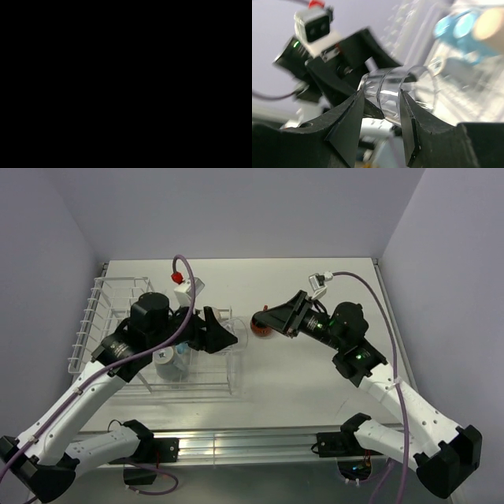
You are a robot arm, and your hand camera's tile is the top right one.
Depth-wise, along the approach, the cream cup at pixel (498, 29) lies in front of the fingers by 14.5 cm.
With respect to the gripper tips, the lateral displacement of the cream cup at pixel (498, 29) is 18.2 cm to the right.
